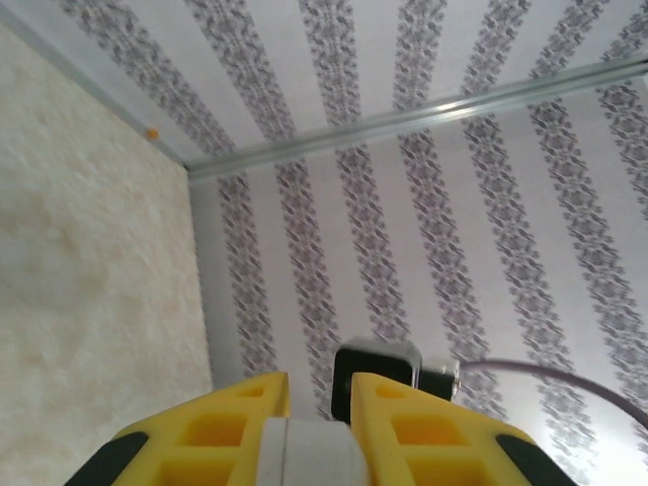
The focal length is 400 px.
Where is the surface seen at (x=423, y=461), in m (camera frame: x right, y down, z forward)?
(0.016, 0.032, 0.059)

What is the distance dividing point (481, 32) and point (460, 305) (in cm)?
47.2

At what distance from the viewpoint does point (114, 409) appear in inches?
17.89

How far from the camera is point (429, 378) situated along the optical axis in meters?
0.197

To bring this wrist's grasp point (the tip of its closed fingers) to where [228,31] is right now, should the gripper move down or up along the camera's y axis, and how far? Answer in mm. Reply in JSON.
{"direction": "up", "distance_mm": 327}

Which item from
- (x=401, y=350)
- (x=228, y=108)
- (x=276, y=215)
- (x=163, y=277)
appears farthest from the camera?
(x=276, y=215)

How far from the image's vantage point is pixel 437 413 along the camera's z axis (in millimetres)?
71

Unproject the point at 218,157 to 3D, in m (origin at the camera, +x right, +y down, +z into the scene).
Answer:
(-0.215, -0.193, 0.862)

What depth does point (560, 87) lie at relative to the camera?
2.607 ft

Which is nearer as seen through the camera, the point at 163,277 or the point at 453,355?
the point at 163,277

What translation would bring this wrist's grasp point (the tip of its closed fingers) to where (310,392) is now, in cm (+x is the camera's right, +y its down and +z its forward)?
(-1.4, 24.7, 67.2)

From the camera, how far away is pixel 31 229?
39.3cm

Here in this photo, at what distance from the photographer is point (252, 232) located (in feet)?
2.782

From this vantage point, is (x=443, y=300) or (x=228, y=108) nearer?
(x=228, y=108)

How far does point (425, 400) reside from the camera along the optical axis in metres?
0.076

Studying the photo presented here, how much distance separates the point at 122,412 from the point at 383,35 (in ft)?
2.066

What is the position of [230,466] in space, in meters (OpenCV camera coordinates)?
(-0.013, 0.032, 0.058)

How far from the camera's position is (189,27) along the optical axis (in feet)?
1.712

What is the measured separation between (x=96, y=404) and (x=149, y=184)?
0.352m

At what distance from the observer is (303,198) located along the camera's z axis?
2.774 ft

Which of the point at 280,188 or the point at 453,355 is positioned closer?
the point at 453,355

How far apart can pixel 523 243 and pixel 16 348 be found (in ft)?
2.580

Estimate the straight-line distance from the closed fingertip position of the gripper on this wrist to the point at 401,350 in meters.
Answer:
0.125

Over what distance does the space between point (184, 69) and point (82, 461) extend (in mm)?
521

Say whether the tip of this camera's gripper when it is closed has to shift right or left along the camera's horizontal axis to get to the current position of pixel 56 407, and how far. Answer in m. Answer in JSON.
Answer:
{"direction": "left", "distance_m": 0.250}

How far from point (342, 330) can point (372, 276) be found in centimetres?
12.0

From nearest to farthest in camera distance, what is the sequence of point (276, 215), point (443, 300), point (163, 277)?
point (163, 277), point (443, 300), point (276, 215)
